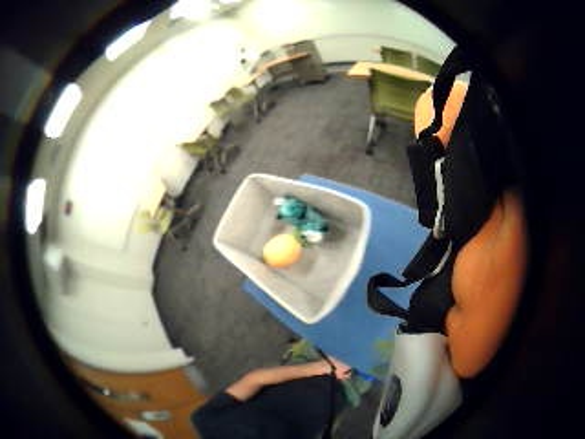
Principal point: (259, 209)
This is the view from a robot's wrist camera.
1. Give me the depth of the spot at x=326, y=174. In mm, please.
Approx. 1283 mm.
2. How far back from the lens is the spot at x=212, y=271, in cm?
Approx. 151.8 cm.
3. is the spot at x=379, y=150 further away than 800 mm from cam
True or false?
True.
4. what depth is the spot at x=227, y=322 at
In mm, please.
Approx. 1163 mm.
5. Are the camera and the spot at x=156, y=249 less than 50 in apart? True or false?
False.
